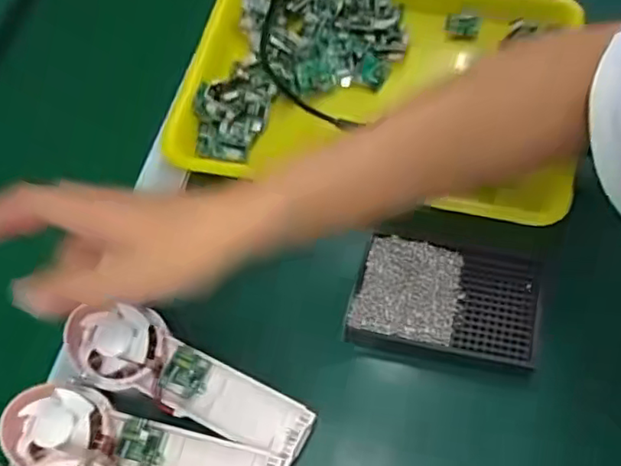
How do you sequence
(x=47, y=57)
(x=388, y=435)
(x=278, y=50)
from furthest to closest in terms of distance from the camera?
(x=47, y=57) > (x=278, y=50) > (x=388, y=435)

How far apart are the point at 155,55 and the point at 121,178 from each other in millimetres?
182

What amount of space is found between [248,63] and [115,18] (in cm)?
31.0

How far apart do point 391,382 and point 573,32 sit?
311mm

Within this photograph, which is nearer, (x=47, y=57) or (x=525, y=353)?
(x=525, y=353)

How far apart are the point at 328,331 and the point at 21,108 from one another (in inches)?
21.86

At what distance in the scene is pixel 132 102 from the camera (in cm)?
83.8

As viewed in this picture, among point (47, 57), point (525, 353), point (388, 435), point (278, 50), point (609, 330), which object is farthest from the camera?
point (47, 57)

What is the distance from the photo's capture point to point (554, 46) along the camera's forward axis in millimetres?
359

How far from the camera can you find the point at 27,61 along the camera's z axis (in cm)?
79.8

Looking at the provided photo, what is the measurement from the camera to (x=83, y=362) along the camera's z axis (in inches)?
16.00

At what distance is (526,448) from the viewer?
0.495 meters

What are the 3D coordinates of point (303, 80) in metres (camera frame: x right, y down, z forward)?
(-0.005, -0.134, 0.555)

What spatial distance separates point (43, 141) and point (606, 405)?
0.767 metres

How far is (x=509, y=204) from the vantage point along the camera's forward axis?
46.1cm

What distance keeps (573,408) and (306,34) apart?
41.9 cm

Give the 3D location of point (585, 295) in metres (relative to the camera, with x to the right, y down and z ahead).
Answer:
(0.221, 0.050, 0.458)

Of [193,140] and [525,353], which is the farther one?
[193,140]

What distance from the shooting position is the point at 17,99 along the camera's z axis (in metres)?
0.824

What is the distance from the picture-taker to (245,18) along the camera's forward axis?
1.948 ft

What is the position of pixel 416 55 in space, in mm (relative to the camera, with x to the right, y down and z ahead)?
(102, -164, 579)

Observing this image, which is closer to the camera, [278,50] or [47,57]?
[278,50]

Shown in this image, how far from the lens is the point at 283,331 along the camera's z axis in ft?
1.700
